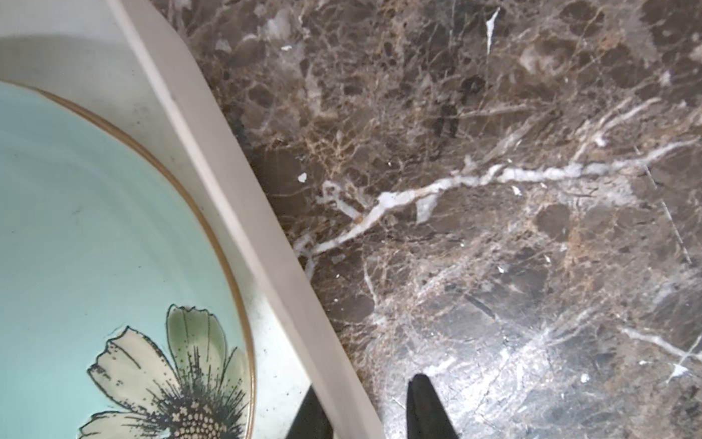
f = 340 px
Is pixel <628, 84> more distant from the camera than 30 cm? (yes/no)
no
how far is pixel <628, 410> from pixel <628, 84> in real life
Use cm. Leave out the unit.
14.1
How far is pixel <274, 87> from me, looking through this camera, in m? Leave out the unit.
0.144
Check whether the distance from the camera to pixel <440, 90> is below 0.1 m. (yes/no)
no
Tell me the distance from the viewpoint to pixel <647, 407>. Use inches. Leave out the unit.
6.1
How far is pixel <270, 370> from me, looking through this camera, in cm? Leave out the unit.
15.1
